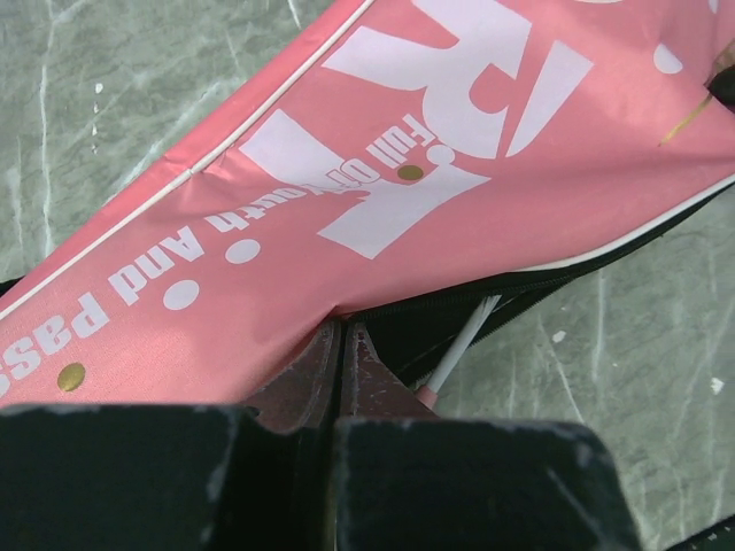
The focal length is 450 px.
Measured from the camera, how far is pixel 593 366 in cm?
24.7

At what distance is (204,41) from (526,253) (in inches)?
7.22

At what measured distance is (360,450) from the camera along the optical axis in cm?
3.3

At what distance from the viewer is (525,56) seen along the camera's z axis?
0.22 meters

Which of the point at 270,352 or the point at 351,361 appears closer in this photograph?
the point at 351,361

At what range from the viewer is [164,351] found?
17.0 cm

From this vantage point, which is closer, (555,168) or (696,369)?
(555,168)

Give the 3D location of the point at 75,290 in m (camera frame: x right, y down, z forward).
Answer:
(-0.127, 0.005, 0.194)

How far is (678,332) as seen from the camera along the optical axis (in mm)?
259

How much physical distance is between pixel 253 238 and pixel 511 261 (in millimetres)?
101

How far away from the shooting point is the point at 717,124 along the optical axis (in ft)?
0.66

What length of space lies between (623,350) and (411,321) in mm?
130

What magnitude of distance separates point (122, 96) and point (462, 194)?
0.17 metres

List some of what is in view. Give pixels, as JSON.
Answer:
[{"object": "thin white shaft", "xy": [465, 336]}]

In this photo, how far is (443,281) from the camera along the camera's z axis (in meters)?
0.16

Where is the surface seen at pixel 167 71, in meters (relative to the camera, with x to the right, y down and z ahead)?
(-0.096, -0.100, 0.215)

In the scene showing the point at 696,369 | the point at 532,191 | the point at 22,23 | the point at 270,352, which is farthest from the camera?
the point at 696,369

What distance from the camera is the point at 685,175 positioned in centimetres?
19.0
